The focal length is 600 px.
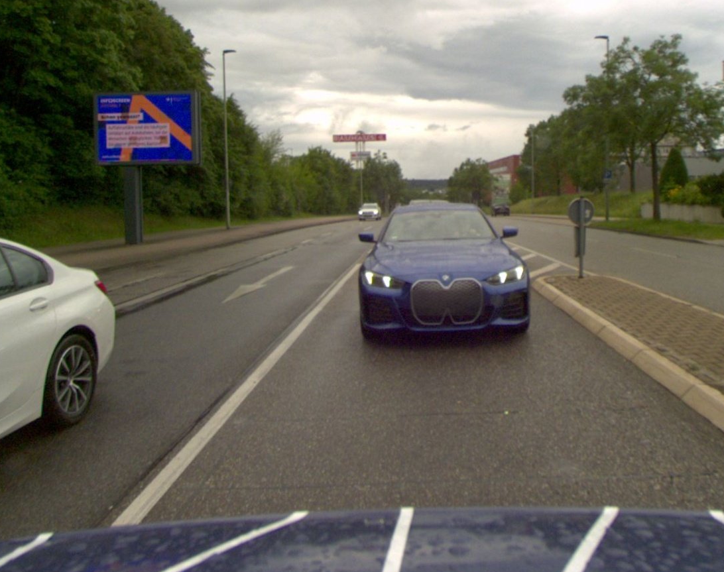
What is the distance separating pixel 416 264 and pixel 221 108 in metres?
38.4

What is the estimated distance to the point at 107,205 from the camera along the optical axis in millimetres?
33129

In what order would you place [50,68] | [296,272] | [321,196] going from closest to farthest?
[296,272] < [50,68] < [321,196]

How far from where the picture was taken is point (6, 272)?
168 inches

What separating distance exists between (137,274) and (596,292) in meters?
11.5

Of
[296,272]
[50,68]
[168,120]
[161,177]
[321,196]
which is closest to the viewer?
[296,272]

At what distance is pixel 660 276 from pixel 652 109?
15.7 metres

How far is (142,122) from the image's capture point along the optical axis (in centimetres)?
2268

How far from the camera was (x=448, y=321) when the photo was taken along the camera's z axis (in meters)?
6.05

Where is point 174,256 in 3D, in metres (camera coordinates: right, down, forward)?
(-5.79, -1.00, 19.44)

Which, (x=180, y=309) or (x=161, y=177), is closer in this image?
(x=180, y=309)

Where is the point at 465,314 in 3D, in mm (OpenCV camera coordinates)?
(1047, 264, 6027)

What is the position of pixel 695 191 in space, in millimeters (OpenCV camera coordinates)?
(20659, -5790, 35351)

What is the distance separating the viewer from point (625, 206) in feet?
155

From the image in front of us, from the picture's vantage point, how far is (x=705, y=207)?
33513 millimetres

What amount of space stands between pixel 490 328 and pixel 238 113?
44.1 m

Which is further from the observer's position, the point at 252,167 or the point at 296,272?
the point at 252,167

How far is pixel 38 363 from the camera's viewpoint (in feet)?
13.8

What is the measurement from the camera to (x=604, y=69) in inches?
1006

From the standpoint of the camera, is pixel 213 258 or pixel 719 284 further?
pixel 213 258

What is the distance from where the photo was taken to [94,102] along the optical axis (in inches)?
1018

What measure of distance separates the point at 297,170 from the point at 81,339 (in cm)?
7061

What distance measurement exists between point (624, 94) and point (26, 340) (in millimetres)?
26843
